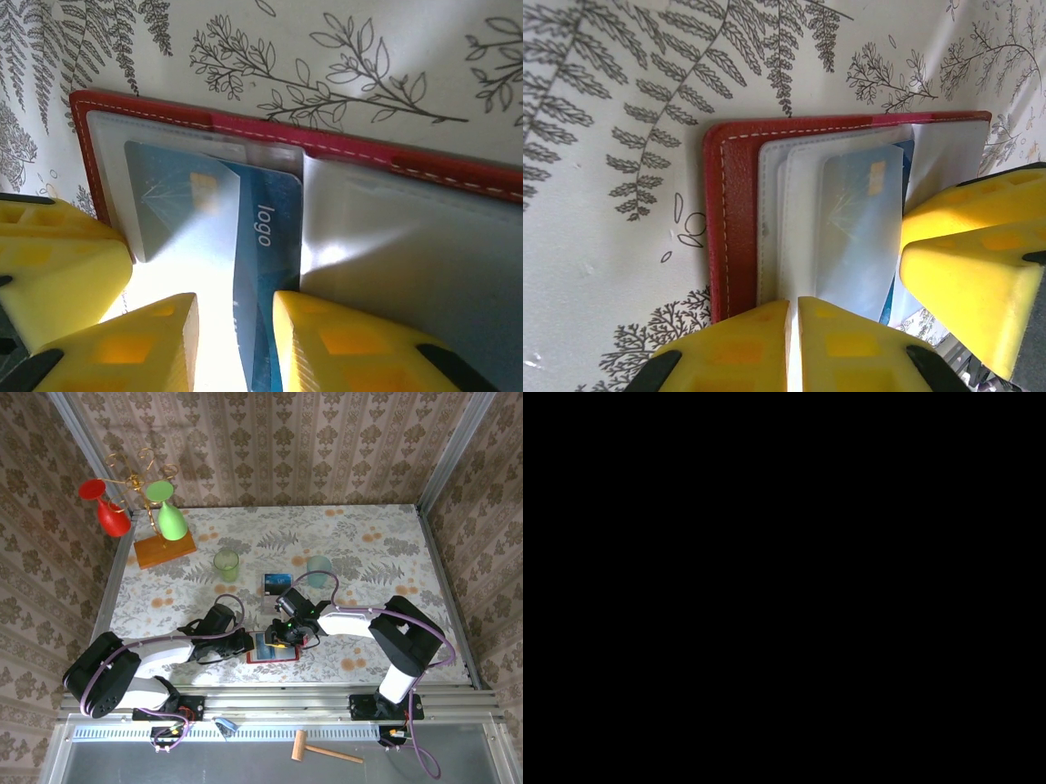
What translation of the gripper, in its own frame, lands the fingertips on the open card holder at pixel column 450, row 176?
right by 0.036 meters; up by 0.045 meters; back by 0.015 meters
